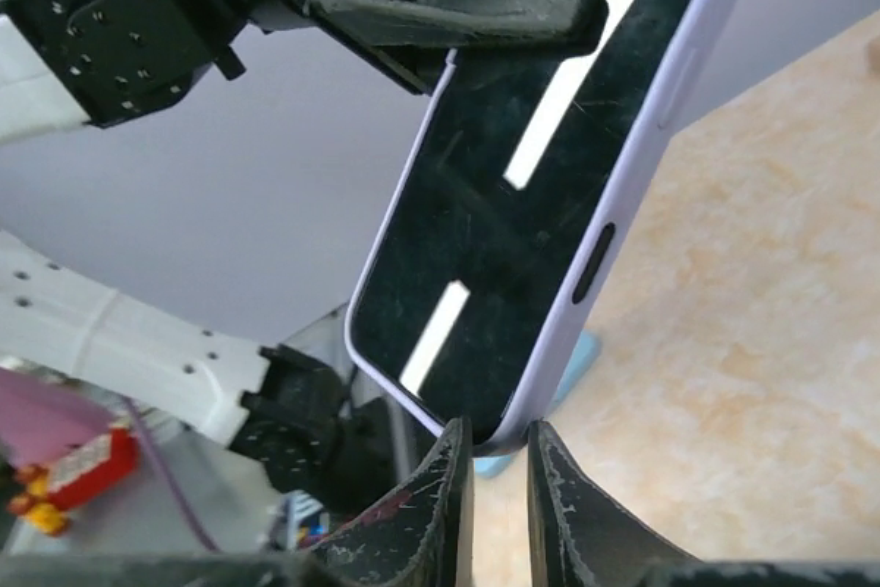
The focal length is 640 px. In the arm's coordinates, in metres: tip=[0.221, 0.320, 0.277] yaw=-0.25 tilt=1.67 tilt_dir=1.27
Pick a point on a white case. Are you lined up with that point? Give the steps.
White case: at (524, 402)
Where the gripper would land, going straight down: (505, 435)
Gap right in the picture: about 0.009 m
Gap up in the picture: about 0.000 m
Picture right, in the arm's axes = (cos(yaw), sin(yaw)) = (cos(-0.25), sin(-0.25)) = (0.969, -0.247)
Picture up, in the arm's axes = (-sin(yaw), cos(yaw)) = (0.247, 0.969)
Move = gap right * picture right + gap up * picture up = 0.009 * (0.969, -0.247) + 0.000 * (0.247, 0.969) = (0.009, -0.002) m
New position = tip + move = (0.221, 0.320) + (0.009, -0.002) = (0.230, 0.318) m
Distance to move = sqrt(0.009^2 + (-0.002)^2) = 0.009 m
Lined up (within 0.02 m)? 0.009 < 0.02, so yes
